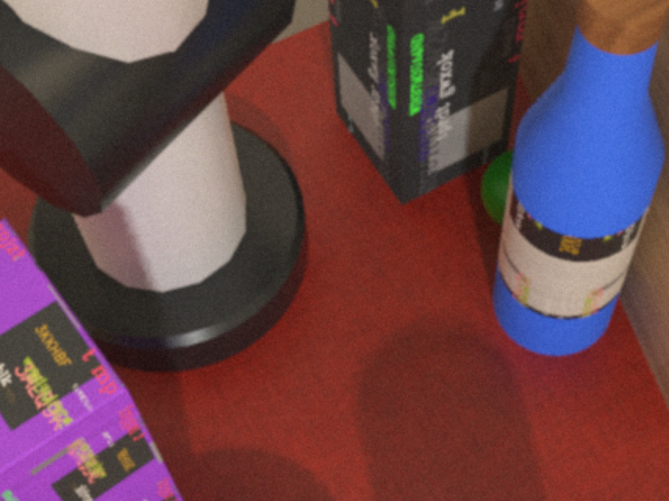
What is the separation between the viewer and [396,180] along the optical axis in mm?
617

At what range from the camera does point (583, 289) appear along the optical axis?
523 millimetres

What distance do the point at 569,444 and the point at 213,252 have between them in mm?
191

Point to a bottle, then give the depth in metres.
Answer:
(585, 167), 0.451 metres

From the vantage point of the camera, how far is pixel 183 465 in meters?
0.564

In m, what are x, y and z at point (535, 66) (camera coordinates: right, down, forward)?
(0.108, -0.100, 0.637)

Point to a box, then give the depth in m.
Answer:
(427, 8), 0.503 m

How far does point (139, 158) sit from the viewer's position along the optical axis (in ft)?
1.445

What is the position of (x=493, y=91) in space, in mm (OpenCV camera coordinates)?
(78, -79, 584)

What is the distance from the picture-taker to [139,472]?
42.3cm

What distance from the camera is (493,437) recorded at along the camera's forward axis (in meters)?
0.563

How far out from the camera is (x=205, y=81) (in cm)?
44.5

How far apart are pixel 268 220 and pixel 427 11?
14.1cm

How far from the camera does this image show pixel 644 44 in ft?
1.317
